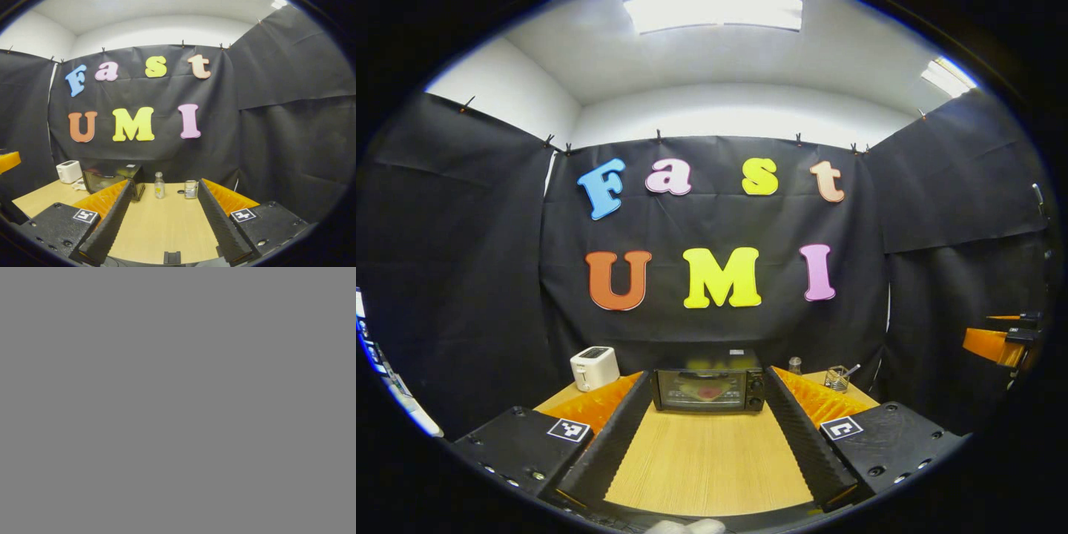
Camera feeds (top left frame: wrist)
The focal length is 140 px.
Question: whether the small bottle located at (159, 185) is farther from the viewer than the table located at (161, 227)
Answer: Yep

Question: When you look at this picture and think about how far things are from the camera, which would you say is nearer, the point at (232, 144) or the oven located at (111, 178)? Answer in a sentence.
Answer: Out of the point at (232, 144) and the oven located at (111, 178), closest to the camera is the oven located at (111, 178).

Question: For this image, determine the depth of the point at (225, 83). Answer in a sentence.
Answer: The point at (225, 83) is at a depth of 43.1 inches.

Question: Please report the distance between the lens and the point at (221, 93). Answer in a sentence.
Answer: The estimated depth of the point at (221, 93) from the camera is 43.1 inches.

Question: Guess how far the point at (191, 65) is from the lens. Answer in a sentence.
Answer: The point at (191, 65) sits 44.2 inches from the camera.

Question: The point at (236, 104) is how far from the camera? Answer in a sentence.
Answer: The estimated depth of the point at (236, 104) from the camera is 42.4 inches.

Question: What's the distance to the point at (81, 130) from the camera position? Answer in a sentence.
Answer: The point at (81, 130) has a depth from the camera of 38.1 inches.

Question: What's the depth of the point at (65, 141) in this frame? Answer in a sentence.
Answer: The scene depth at the point at (65, 141) is 36.2 inches.

